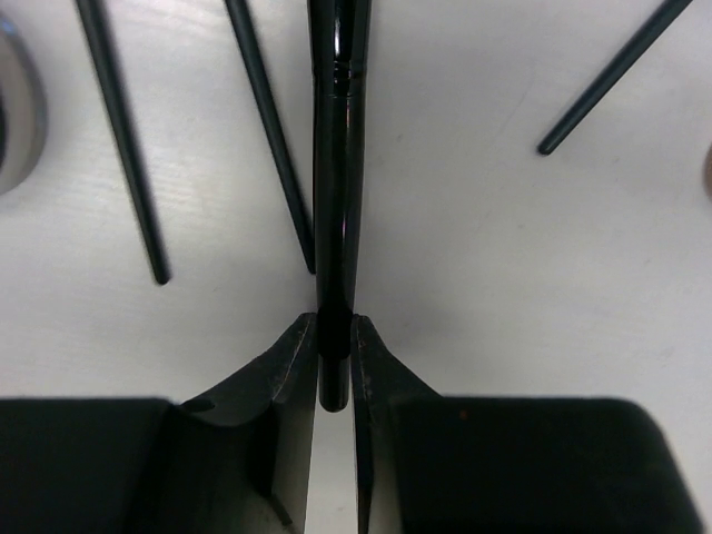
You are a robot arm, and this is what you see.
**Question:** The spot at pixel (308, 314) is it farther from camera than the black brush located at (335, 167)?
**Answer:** Yes.

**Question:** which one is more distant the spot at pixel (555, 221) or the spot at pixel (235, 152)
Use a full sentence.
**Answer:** Measured from the camera, the farther of the spot at pixel (555, 221) and the spot at pixel (235, 152) is the spot at pixel (555, 221).

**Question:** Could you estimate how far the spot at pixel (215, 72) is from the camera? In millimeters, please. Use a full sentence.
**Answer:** The camera is separated from the spot at pixel (215, 72) by 115 mm.

